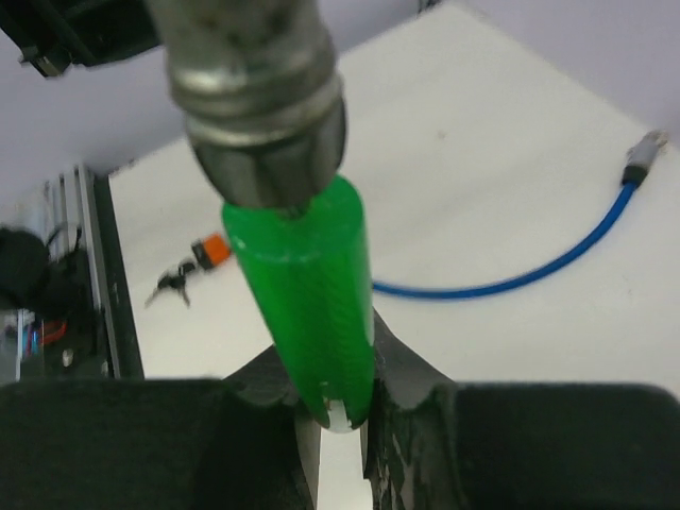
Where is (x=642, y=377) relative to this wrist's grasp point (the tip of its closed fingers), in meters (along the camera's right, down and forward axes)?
(0.278, 0.091, 0.232)

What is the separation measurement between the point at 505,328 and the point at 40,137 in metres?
0.783

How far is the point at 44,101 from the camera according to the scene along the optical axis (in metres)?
0.658

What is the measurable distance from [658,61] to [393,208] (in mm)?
336

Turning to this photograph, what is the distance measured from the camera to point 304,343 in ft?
0.211

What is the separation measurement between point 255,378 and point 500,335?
1.311ft

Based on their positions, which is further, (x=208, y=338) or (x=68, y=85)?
(x=68, y=85)

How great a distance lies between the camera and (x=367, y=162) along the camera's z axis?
1.963ft

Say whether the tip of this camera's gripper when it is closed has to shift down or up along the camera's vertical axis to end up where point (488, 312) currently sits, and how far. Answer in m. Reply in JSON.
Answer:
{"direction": "down", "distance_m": 0.039}

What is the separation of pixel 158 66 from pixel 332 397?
769 millimetres

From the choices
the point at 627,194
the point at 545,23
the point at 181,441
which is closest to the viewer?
the point at 181,441

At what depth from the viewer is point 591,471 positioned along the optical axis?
0.098ft

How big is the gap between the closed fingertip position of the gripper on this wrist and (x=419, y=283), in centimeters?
34.5

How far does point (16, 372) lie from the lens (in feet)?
1.810

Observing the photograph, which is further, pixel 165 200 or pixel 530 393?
pixel 165 200

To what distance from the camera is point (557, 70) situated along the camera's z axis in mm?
601

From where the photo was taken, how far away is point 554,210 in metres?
0.489

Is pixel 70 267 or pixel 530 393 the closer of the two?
pixel 530 393

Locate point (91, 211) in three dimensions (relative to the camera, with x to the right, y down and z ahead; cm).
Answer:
(-42.1, -8.0, 69.0)

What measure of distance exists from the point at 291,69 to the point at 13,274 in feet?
1.908

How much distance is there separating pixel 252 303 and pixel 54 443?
50.1 centimetres

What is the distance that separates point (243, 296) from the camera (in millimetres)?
531

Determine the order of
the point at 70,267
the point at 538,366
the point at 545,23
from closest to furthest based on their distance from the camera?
the point at 538,366 → the point at 545,23 → the point at 70,267

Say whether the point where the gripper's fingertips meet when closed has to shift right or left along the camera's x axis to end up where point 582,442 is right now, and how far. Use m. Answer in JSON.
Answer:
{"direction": "right", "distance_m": 0.019}

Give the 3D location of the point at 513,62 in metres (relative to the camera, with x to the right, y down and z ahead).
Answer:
(0.260, -0.303, 0.631)

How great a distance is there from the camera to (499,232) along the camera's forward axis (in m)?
0.492

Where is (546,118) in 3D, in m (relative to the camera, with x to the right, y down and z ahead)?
(0.276, -0.192, 0.561)
